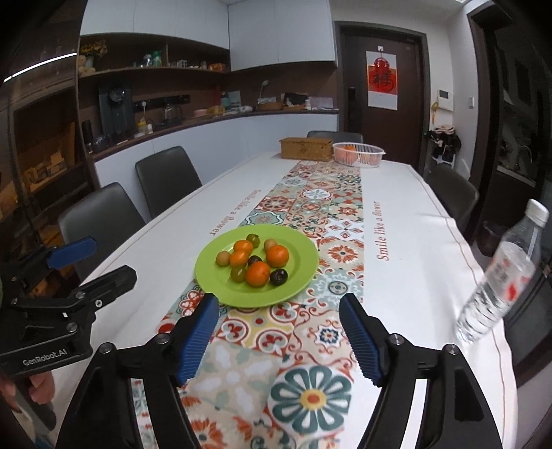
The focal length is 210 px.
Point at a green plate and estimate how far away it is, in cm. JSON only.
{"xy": [213, 278], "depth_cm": 34.5}
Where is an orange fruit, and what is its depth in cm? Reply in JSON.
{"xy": [276, 255], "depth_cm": 35.4}
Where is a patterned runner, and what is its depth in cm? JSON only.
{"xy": [273, 381], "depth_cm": 21.0}
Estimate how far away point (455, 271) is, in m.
0.321
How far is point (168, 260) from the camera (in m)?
0.410
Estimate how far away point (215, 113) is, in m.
1.802
